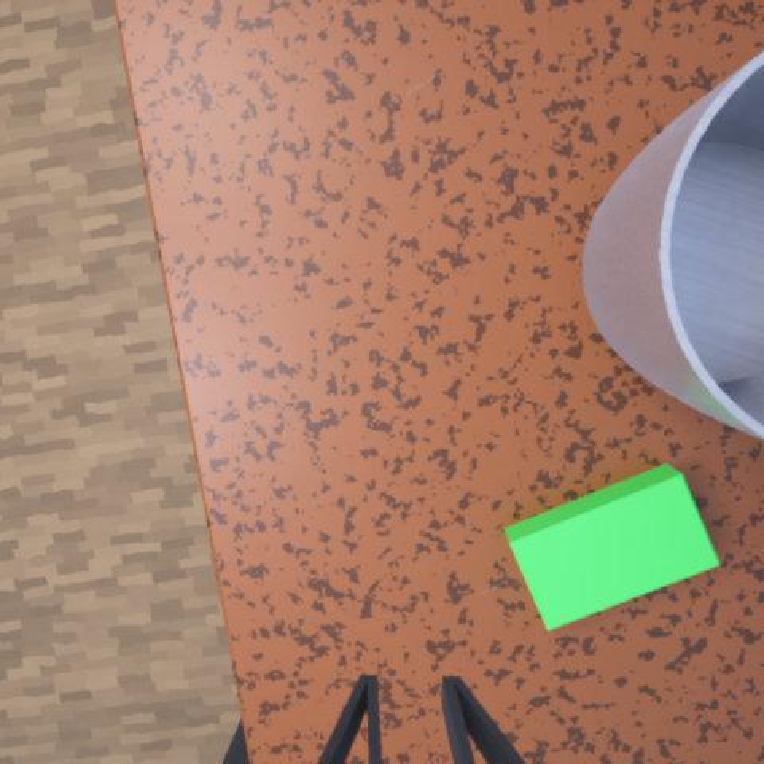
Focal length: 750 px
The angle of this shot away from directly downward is 7°.
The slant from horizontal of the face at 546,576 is 0°.
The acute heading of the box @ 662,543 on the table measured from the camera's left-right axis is 24°.
